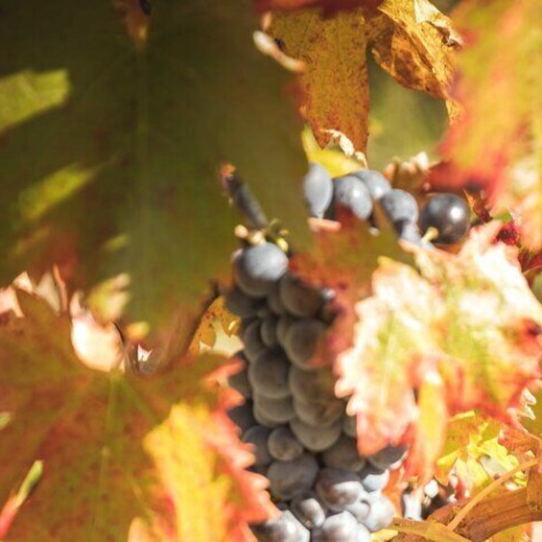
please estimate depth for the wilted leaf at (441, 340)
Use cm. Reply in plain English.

The wilted leaf at (441, 340) has a depth from the camera of 39.1 centimeters.

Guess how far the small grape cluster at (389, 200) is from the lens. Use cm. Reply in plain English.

The camera is separated from the small grape cluster at (389, 200) by 40.3 centimeters.

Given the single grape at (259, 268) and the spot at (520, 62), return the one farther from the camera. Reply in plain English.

Comparing the single grape at (259, 268) with the spot at (520, 62), the object at greater depth is the single grape at (259, 268).

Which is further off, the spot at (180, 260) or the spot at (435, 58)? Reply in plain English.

Between the spot at (180, 260) and the spot at (435, 58), the more distant from the lens is the spot at (435, 58).

